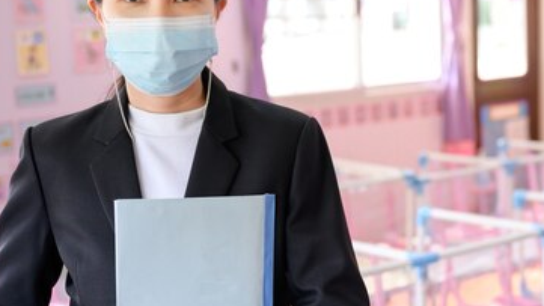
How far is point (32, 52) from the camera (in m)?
5.602
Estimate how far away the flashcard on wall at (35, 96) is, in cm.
564.1
